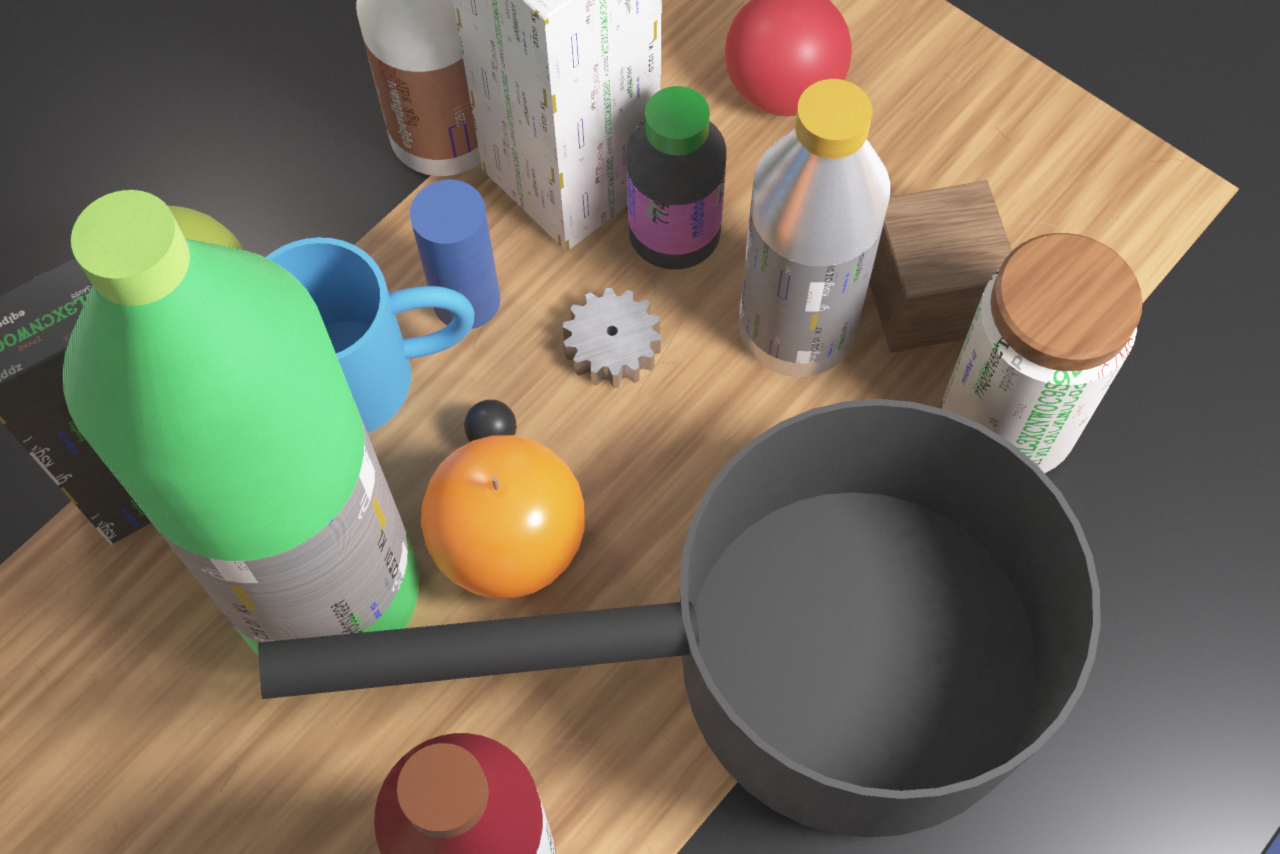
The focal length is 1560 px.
**Question:** Next, the distance between the point at (839, 757) and the bottle near (461, 801).
[a] 223 millimetres
[b] 323 millimetres
**Answer:** a

**Question:** Next, the distance between the ball near (489, 420) and the point at (1153, 591).
[a] 323 millimetres
[b] 215 millimetres
**Answer:** a

**Question:** Next, the distance between the point at (247, 345) and the cube near (936, 263).
[a] 367 millimetres
[b] 572 millimetres
**Answer:** a

**Question:** Next, the distance between the point at (325, 809) and the point at (344, 658).
[a] 127 millimetres
[b] 88 millimetres
[c] 185 millimetres
[d] 268 millimetres
**Answer:** a

